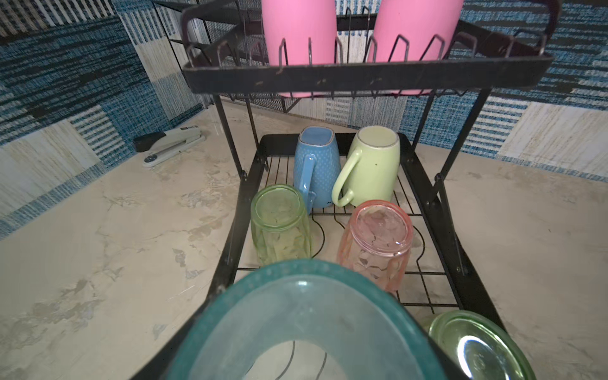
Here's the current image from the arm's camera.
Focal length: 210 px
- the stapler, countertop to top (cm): 6.0
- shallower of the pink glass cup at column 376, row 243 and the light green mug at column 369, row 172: pink glass cup
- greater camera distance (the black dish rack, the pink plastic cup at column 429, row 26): pink plastic cup
